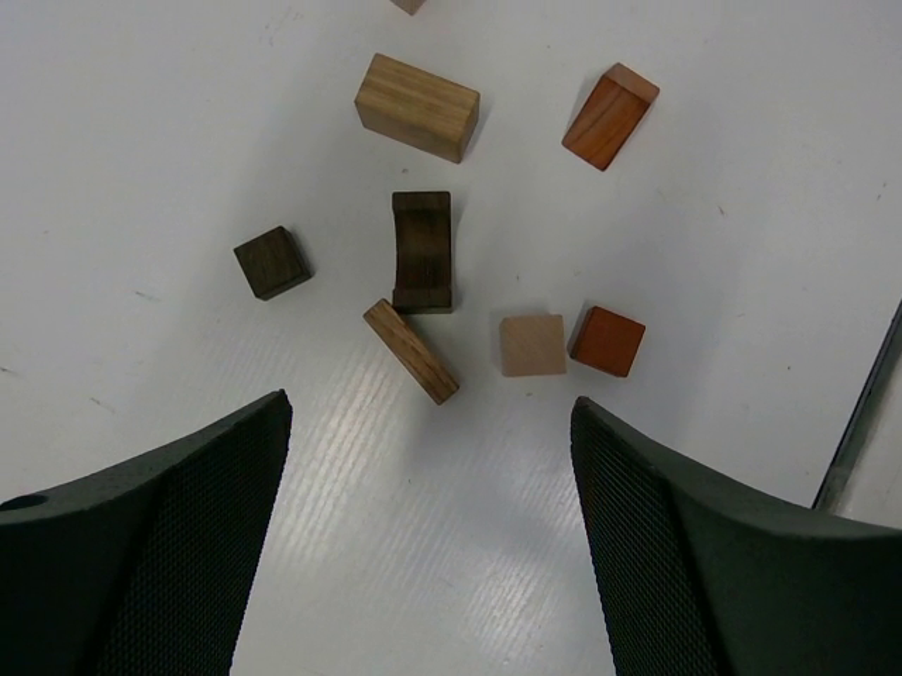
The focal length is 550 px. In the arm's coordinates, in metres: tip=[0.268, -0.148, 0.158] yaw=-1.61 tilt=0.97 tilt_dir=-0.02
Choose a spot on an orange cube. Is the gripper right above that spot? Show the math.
Orange cube: at (608, 341)
Where the gripper would land: (446, 398)
Offset right in the picture ≈ 0.084 m
Offset up in the picture ≈ 0.030 m
Picture right, in the arm's axes = (cos(yaw), sin(yaw)) = (cos(-1.61), sin(-1.61)) = (-0.039, -0.999)
Picture up, in the arm's axes = (-sin(yaw), cos(yaw)) = (0.999, -0.039)
Move = offset right * picture right + offset up * picture up = 0.084 * (-0.039, -0.999) + 0.030 * (0.999, -0.039) = (0.027, -0.085) m
New position = tip + move = (0.268, -0.148) + (0.027, -0.085) = (0.295, -0.233) m
Distance to move = sqrt(0.027^2 + (-0.085)^2) = 0.089 m
Lined up (within 0.02 m)? 0.089 >= 0.02, so no
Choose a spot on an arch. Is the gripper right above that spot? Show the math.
Arch: at (422, 251)
Where the gripper would land: (446, 398)
Offset right in the picture ≈ -0.014 m
Offset up in the picture ≈ 0.078 m
Picture right, in the arm's axes = (cos(yaw), sin(yaw)) = (cos(-1.61), sin(-1.61)) = (-0.039, -0.999)
Picture up, in the arm's axes = (-sin(yaw), cos(yaw)) = (0.999, -0.039)
Move = offset right * picture right + offset up * picture up = -0.014 * (-0.039, -0.999) + 0.078 * (0.999, -0.039) = (0.078, 0.011) m
New position = tip + move = (0.268, -0.148) + (0.078, 0.011) = (0.346, -0.137) m
Distance to move = sqrt(0.078^2 + 0.011^2) = 0.079 m
Lined up (within 0.02 m)? 0.079 >= 0.02, so no
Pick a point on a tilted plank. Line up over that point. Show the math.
Tilted plank: at (410, 351)
Where the gripper would land: (446, 398)
Offset right in the picture ≈ -0.018 m
Offset up in the picture ≈ 0.023 m
Picture right, in the arm's axes = (cos(yaw), sin(yaw)) = (cos(-1.61), sin(-1.61)) = (-0.039, -0.999)
Picture up, in the arm's axes = (-sin(yaw), cos(yaw)) = (0.999, -0.039)
Move = offset right * picture right + offset up * picture up = -0.018 * (-0.039, -0.999) + 0.023 * (0.999, -0.039) = (0.024, 0.017) m
New position = tip + move = (0.268, -0.148) + (0.024, 0.017) = (0.292, -0.131) m
Distance to move = sqrt(0.024^2 + 0.017^2) = 0.029 m
Lined up already (within 0.02 m)? 0.029 >= 0.02, so no
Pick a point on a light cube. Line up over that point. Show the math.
Light cube: at (532, 345)
Where the gripper would land: (446, 398)
Offset right in the picture ≈ 0.042 m
Offset up in the picture ≈ 0.027 m
Picture right, in the arm's axes = (cos(yaw), sin(yaw)) = (cos(-1.61), sin(-1.61)) = (-0.039, -0.999)
Picture up, in the arm's axes = (-sin(yaw), cos(yaw)) = (0.999, -0.039)
Move = offset right * picture right + offset up * picture up = 0.042 * (-0.039, -0.999) + 0.027 * (0.999, -0.039) = (0.025, -0.043) m
New position = tip + move = (0.268, -0.148) + (0.025, -0.043) = (0.293, -0.191) m
Distance to move = sqrt(0.025^2 + (-0.043)^2) = 0.050 m
Lined up already (within 0.02 m)? 0.050 >= 0.02, so no
